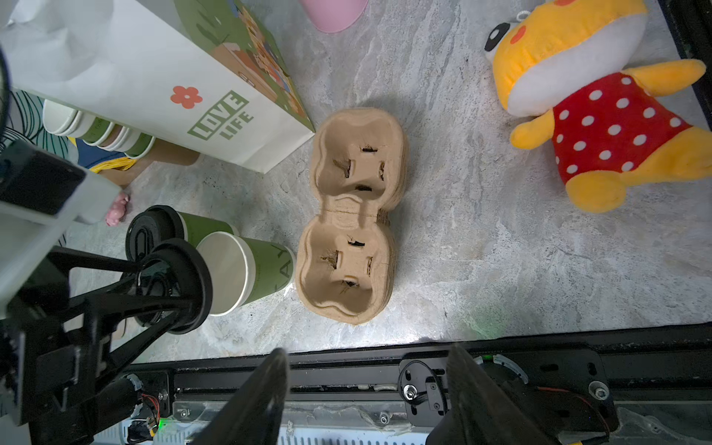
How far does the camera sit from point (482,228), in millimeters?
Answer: 292 millimeters
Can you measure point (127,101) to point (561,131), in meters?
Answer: 0.398 meters
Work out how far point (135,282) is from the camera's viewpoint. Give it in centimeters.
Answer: 24.0 centimeters
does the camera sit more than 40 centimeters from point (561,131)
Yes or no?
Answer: no
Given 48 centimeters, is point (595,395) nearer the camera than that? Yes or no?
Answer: yes
